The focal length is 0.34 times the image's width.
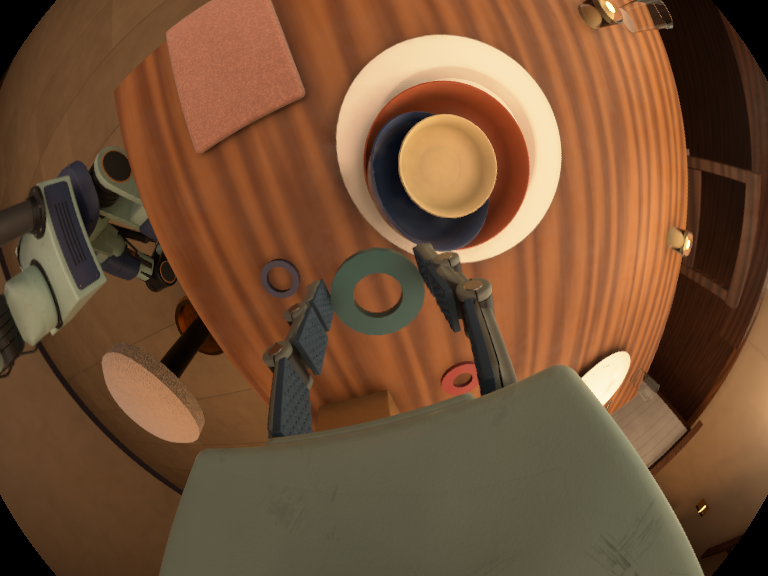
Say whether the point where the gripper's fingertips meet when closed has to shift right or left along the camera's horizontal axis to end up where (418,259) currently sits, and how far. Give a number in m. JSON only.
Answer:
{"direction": "right", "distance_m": 0.029}

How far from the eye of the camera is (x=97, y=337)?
121.8 centimetres

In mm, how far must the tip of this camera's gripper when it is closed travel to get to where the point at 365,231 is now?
150

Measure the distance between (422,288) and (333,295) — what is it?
63mm

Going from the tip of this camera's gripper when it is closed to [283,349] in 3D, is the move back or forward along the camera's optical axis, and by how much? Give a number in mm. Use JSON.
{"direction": "back", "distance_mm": 56}

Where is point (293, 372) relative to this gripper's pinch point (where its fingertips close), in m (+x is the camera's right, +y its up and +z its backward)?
(-0.034, -0.037, 0.059)

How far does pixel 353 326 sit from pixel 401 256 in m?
0.064

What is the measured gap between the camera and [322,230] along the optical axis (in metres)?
0.299

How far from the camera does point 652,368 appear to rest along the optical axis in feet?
5.621

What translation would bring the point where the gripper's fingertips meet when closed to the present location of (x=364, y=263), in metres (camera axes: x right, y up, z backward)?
(-0.006, 0.018, -0.005)

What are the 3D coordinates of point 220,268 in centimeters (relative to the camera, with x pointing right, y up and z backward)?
(-22.0, 2.6, -30.7)

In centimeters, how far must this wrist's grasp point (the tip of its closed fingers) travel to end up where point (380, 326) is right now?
3.9

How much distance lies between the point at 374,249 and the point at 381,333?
0.218 feet

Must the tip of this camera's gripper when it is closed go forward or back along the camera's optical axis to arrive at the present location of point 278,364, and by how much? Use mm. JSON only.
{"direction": "back", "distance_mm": 64}

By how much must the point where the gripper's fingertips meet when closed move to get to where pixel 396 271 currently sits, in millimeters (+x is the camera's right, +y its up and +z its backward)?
(15, 12, -9)

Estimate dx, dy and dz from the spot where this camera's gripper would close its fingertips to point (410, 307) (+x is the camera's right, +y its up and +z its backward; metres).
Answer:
(0.026, -0.013, -0.022)

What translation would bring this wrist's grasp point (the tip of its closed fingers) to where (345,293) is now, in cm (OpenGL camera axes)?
(-2.0, -0.3, -1.3)

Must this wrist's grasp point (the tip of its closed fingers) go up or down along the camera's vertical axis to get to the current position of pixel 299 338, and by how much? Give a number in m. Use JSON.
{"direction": "down", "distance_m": 0.023}

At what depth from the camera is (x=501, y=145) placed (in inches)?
9.38

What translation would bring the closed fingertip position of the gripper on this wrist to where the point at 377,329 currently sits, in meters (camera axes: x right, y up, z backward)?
(0.002, -0.030, -0.028)
